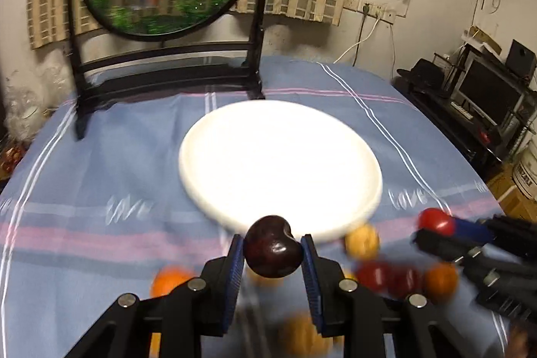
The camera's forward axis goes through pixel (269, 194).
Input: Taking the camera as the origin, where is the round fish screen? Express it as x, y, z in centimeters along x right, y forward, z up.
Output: [-19.6, 37.1, 19.2]
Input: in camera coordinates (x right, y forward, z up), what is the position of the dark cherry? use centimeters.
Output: [0.1, 10.7, -3.1]
